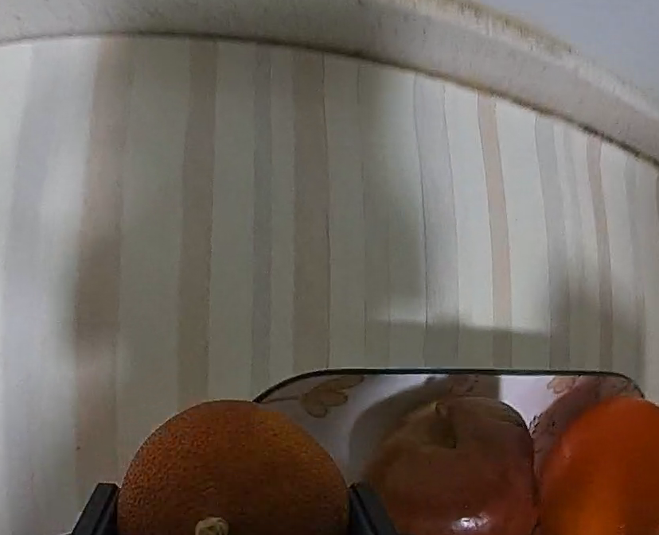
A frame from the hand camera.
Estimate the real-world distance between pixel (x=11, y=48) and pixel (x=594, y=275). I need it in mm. 311
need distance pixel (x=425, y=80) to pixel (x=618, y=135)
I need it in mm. 148
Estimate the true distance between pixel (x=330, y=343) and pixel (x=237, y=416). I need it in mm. 93
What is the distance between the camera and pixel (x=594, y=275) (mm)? 252
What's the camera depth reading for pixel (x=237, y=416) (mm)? 99
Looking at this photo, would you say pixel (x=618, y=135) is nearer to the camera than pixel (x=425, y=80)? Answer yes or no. No.
